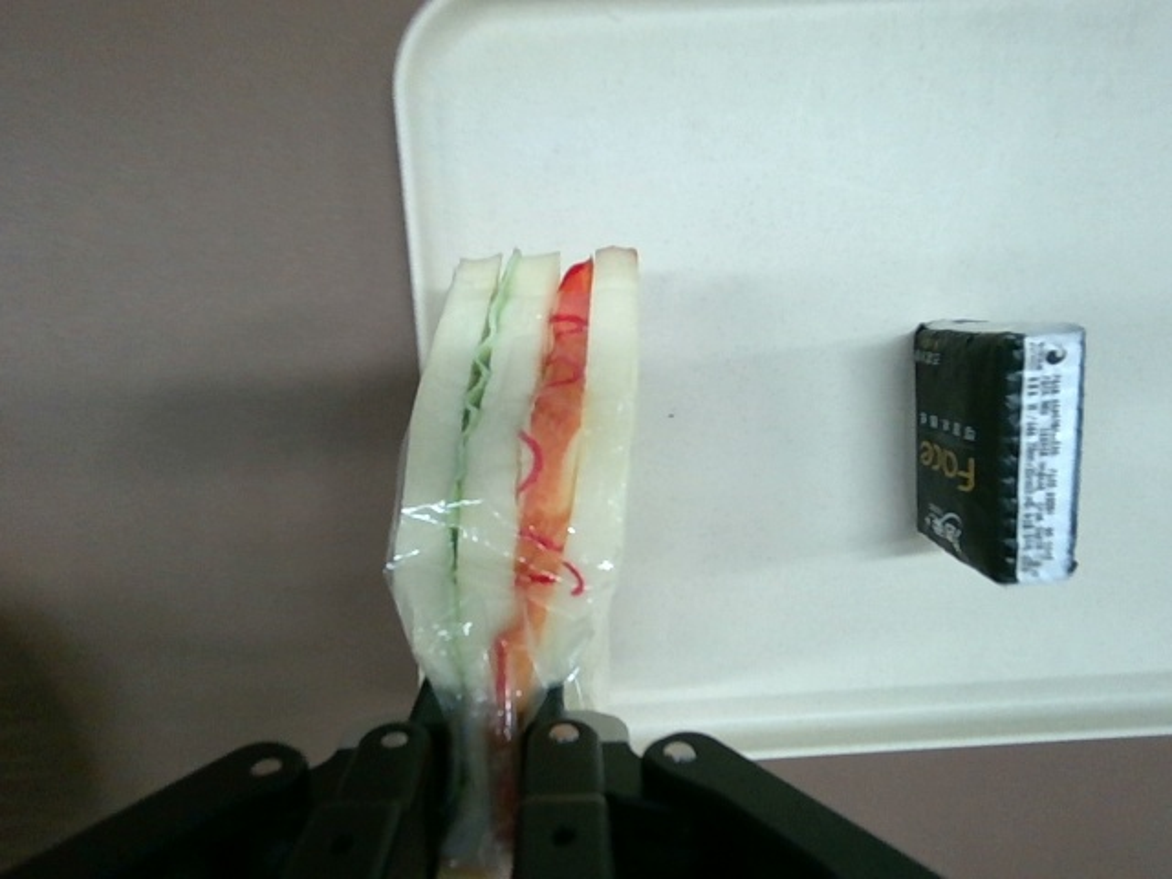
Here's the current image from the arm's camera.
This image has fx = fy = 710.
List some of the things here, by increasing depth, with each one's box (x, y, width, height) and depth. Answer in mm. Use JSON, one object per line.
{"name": "black tissue pack", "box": [914, 320, 170, 264], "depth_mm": 195}
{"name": "white tray", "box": [396, 0, 776, 756], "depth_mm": 232}

